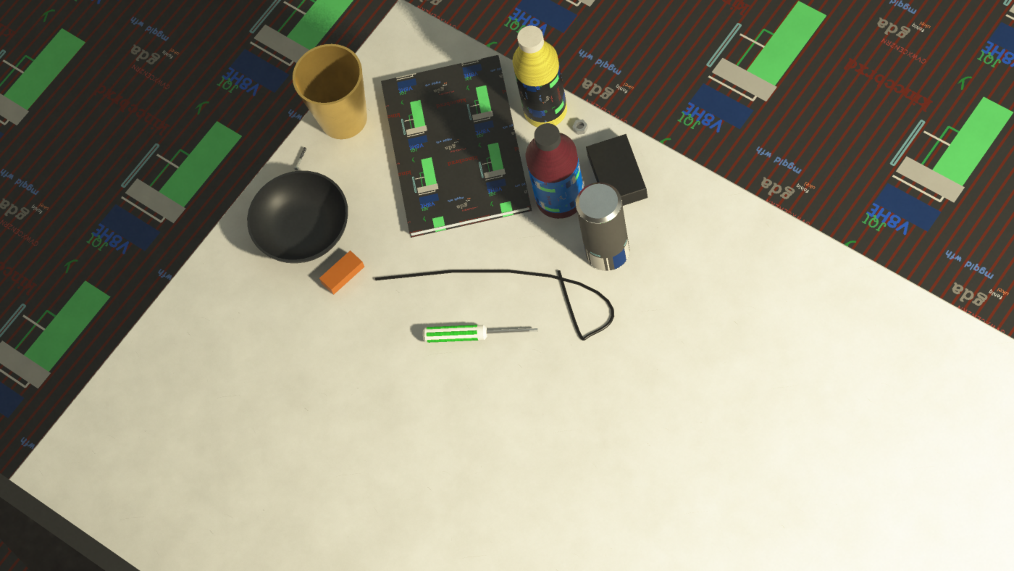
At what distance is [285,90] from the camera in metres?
3.65

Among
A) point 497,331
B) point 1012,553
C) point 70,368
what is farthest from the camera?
point 70,368

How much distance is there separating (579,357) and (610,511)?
7.75 inches

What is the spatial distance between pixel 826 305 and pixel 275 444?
26.33 inches

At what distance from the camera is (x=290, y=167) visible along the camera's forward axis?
2889 mm

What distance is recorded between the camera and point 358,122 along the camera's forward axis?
287.6cm

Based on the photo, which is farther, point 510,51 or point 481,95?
point 510,51

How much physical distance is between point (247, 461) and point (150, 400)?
14.9cm

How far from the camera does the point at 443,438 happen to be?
2.71 meters

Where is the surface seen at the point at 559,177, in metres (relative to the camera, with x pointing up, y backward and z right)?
(0.126, -2.721, 0.062)

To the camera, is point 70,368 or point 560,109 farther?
point 70,368

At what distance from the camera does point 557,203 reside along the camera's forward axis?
9.106ft

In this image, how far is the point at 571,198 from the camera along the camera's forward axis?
2.78m

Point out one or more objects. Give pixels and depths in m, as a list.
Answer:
- bottle (554, 172): 2.712 m
- nut (580, 123): 2.861 m

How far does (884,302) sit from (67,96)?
154.0 cm

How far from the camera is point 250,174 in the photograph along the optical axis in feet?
11.78

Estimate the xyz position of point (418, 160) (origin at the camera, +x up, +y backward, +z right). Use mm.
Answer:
(154, -2857, -109)

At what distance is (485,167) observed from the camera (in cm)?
284.2
